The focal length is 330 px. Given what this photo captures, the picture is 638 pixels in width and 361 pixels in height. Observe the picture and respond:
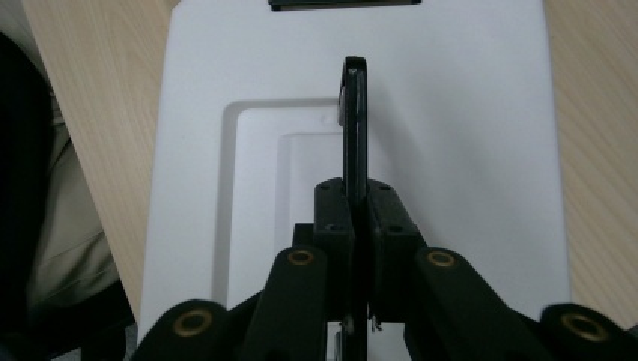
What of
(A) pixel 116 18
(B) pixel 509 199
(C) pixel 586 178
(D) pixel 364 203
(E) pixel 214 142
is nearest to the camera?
(D) pixel 364 203

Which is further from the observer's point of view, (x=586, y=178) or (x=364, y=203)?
(x=586, y=178)

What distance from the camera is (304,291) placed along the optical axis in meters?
0.060

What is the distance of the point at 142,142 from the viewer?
0.848ft

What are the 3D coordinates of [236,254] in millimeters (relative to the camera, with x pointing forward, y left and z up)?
(124, 31, -28)

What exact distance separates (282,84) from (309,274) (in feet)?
0.298

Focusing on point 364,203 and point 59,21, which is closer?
point 364,203

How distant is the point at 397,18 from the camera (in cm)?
13.1

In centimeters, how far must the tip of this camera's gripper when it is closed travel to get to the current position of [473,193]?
4.6

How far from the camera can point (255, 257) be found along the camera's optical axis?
0.403 feet

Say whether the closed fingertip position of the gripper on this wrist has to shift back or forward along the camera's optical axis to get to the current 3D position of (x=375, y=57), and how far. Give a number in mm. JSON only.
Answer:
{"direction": "forward", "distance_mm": 18}

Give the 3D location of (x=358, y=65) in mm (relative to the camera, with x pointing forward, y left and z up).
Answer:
(92, -11, 32)

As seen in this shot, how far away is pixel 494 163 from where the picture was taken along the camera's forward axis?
11.6 centimetres

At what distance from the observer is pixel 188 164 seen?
0.430 feet

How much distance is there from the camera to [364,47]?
132mm

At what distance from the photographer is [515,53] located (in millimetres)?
123

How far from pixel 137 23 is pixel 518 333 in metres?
0.335

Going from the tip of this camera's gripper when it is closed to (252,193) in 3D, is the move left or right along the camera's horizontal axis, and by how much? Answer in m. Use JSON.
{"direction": "left", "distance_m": 0.035}

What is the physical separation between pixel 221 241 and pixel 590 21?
13.30 inches

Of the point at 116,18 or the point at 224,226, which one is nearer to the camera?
the point at 224,226

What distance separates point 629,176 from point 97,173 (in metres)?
0.408

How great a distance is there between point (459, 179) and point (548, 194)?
0.028 m

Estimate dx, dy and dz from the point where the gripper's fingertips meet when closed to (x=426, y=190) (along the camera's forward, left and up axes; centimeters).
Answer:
(0.8, -3.1, 0.3)

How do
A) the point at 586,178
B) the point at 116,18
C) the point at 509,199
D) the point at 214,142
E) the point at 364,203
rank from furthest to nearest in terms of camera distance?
the point at 116,18 > the point at 586,178 > the point at 214,142 > the point at 509,199 > the point at 364,203

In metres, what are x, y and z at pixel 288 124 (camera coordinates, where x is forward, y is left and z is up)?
(0.135, 0.013, 0.023)

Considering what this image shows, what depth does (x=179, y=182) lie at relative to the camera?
12.9cm

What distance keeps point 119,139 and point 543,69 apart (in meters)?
0.280
